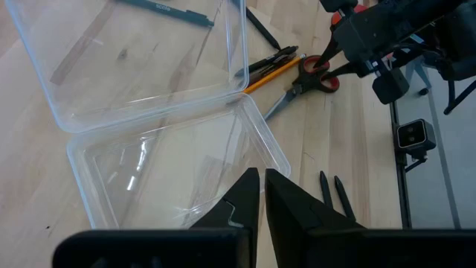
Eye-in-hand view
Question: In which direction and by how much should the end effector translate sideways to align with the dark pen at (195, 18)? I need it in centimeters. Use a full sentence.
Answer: The horizontal offset in the image from the tool tip to the dark pen at (195, 18) is 7.6 centimeters to the left.

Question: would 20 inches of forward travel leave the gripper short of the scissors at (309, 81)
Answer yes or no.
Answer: no

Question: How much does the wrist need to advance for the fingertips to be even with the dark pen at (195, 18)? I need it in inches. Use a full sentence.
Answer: Measured along the approach axis, the fingertips are short of the dark pen at (195, 18) by 11.5 inches.

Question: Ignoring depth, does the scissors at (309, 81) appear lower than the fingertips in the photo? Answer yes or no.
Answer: No.

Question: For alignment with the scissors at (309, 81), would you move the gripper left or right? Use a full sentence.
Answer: Relative to my fingers, the scissors at (309, 81) is on my right.

